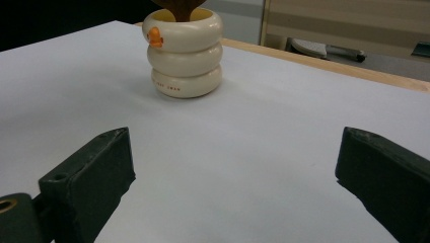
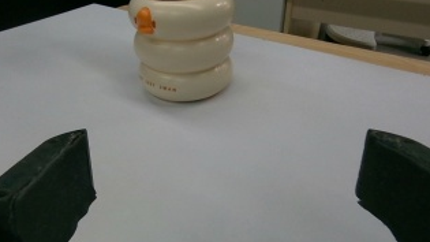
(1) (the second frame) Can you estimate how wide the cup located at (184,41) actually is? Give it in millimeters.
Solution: 96 millimetres
